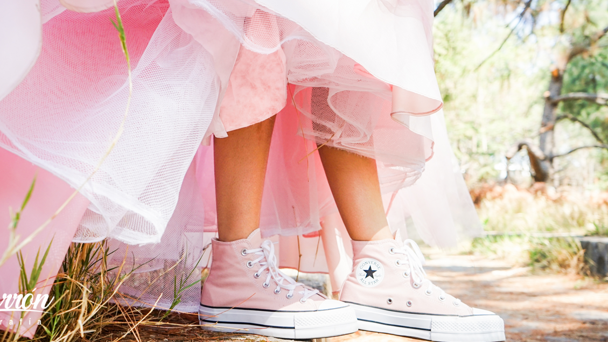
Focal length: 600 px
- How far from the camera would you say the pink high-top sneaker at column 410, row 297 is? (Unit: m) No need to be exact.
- That's 0.92 m.
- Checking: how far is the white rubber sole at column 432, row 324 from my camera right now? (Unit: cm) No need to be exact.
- It's about 89 cm away.
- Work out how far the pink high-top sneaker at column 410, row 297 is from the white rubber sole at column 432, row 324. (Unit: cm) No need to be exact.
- Around 5 cm.
